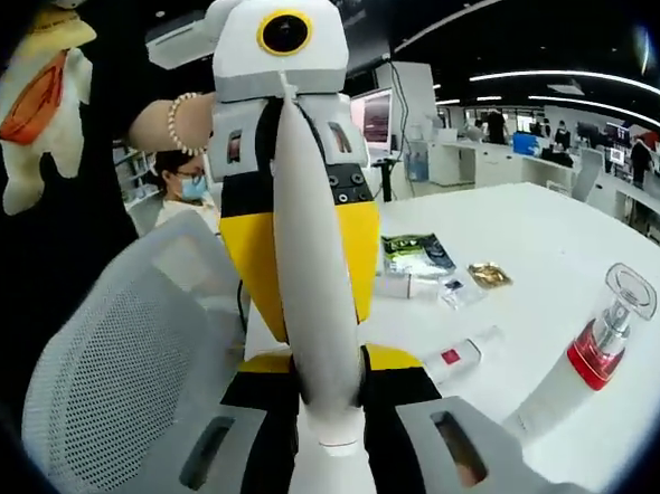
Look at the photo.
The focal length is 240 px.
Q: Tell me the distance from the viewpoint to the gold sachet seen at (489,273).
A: ~31.9 cm
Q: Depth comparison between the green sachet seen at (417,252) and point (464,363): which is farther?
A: the green sachet seen at (417,252)
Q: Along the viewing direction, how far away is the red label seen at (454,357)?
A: ~18.0 cm
